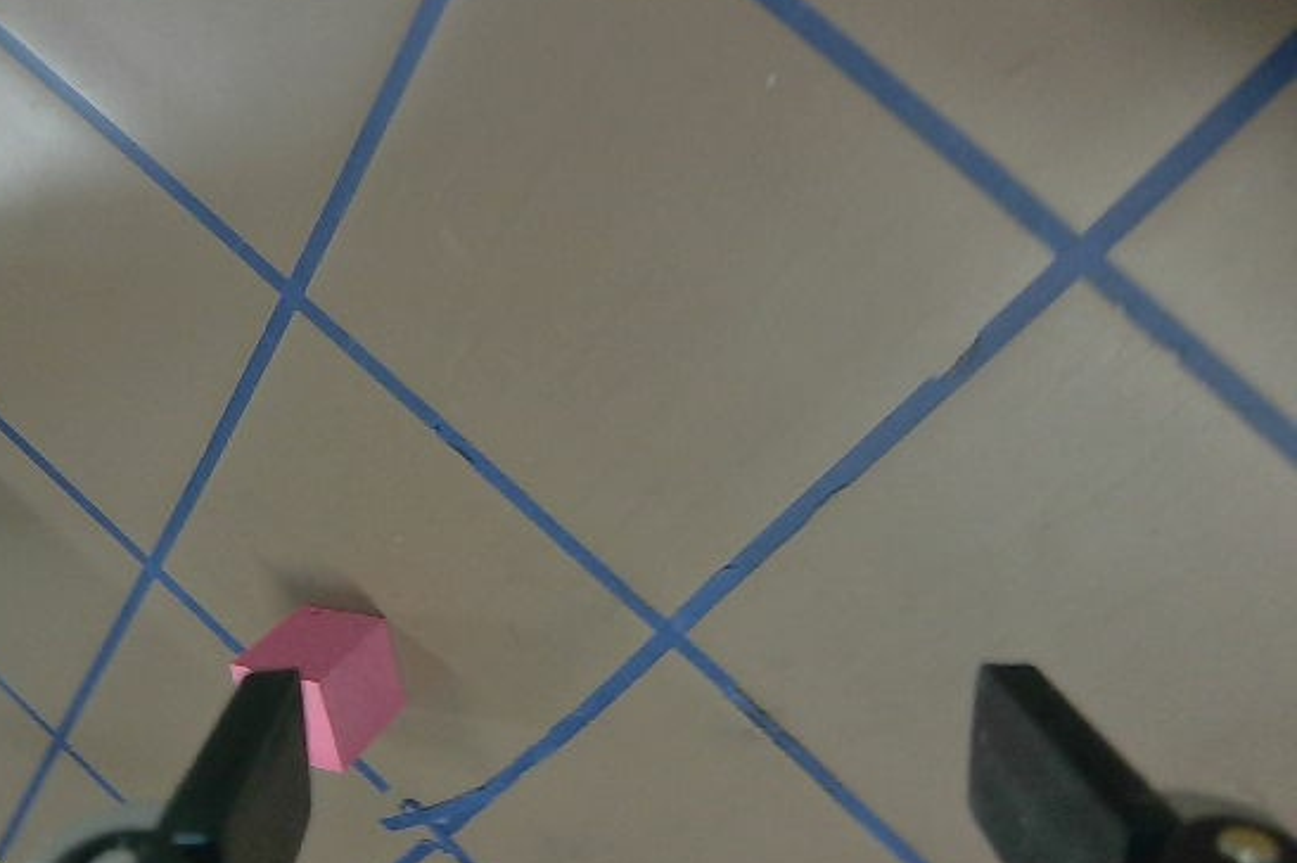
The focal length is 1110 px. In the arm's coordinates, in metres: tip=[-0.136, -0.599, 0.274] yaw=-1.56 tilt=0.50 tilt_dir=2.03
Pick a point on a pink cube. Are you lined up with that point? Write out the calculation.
Pink cube: pixel (340, 650)
Spot straight below the gripper: (953, 241)
Offset right in the picture ≈ -0.261 m
Offset up in the picture ≈ -0.229 m
Picture right, in the arm's axes = (cos(yaw), sin(yaw)) = (cos(-1.56), sin(-1.56)) = (0.011, -1.000)
Picture up, in the arm's axes = (-sin(yaw), cos(yaw)) = (1.000, 0.011)
Move = offset right × picture right + offset up × picture up = -0.261 × (0.011, -1.000) + (-0.229) × (1.000, 0.011) = (-0.232, 0.258) m
Goal = tip + move = (-0.136, -0.599) + (-0.232, 0.258) = (-0.368, -0.341) m
Distance to move = √((-0.232)² + 0.258²) = 0.347 m
Lined up (within 0.02 m)? 0.347 ≥ 0.02, so no
